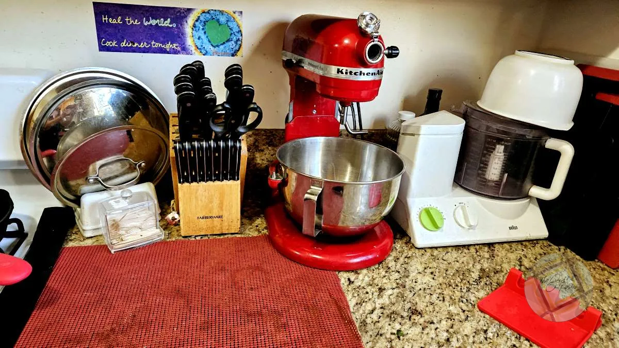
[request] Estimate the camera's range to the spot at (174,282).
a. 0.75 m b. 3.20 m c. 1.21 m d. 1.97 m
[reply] a
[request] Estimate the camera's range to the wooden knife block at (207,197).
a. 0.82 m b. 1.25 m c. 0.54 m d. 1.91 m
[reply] a
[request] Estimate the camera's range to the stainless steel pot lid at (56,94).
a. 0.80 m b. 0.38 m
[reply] a
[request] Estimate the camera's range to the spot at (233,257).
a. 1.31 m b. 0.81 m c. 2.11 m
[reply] b
